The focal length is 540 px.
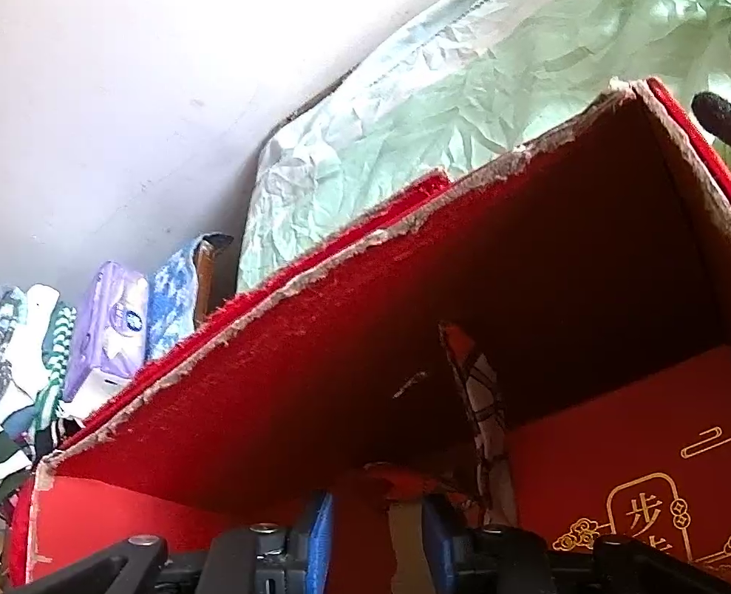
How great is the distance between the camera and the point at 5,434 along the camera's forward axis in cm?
55.6

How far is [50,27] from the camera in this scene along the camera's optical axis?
443mm

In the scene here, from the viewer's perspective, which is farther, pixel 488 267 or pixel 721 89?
pixel 721 89

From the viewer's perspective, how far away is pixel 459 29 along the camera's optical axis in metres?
0.402

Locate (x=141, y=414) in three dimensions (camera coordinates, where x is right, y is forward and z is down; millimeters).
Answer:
(-85, 193, 43)

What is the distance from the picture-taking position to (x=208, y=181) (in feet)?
2.074

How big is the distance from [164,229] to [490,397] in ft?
2.051

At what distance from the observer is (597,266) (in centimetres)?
13.9

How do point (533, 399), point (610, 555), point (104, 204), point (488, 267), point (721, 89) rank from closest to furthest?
point (610, 555) → point (488, 267) → point (533, 399) → point (721, 89) → point (104, 204)

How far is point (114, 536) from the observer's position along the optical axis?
0.813ft

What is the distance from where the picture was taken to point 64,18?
43.8 centimetres

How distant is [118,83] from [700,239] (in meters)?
0.565

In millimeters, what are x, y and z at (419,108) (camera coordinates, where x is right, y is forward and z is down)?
(39, 387, -139)

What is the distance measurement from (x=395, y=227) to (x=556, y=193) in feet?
0.127

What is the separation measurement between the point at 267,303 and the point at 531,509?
103 mm

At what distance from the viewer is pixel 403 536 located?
19.2 cm

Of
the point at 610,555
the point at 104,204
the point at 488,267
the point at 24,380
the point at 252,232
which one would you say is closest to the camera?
the point at 610,555

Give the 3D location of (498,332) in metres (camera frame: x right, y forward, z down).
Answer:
(0.039, 0.161, 0.010)

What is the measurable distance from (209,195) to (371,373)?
53.1 centimetres

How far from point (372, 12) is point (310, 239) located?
0.236m

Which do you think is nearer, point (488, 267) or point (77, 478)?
point (488, 267)

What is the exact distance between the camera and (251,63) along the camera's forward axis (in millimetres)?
509

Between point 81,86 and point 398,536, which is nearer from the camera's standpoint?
point 398,536
